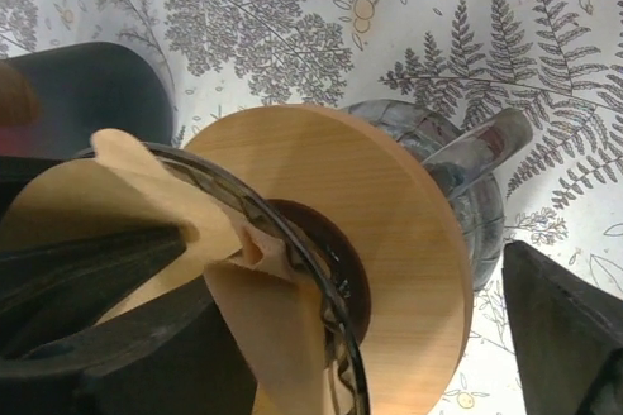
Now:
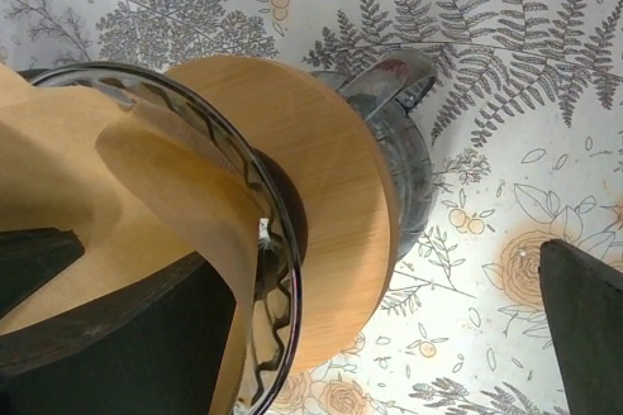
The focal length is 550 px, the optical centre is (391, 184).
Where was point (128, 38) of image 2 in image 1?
[196, 23]
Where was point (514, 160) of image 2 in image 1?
[596, 229]
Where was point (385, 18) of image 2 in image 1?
[478, 50]
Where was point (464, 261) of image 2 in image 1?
hidden
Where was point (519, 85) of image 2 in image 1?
[618, 151]
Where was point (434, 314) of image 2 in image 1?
[479, 368]
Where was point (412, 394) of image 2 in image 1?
out of view
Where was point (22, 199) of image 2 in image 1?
moved
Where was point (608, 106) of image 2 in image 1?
out of view
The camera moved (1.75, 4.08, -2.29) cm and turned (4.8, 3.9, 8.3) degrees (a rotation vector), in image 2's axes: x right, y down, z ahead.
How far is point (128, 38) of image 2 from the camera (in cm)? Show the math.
Match in image 1: (196, 23)
Lens distortion: small
Without the rotation = (196, 23) rotated by (-4.8, -3.9, -8.3) degrees = (139, 101)
Shift in y = 101 - 38 = 63 px
Pixels from centre = 101 - 184 = -83 px
Depth = (focal length * move down - pixels from centre * move ahead) / shift = (550 * 4.08 - (-83) * (-2.29)) / 63 = (2244 - 190.07) / 63 = 2053.93 / 63 = 32.6 cm
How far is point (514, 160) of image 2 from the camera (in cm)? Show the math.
Match in image 1: (596, 229)
Lens distortion: small
Without the rotation = (596, 229) rotated by (-4.8, -3.9, -8.3) degrees = (563, 247)
Shift in y = 247 - 160 = 87 px
Pixels from centre = 247 - 184 = 63 px
Depth = (focal length * move down - pixels from centre * move ahead) / shift = (550 * 4.08 - 63 * (-2.29)) / 87 = (2244 - (-144.27)) / 87 = 2388.27 / 87 = 27.5 cm
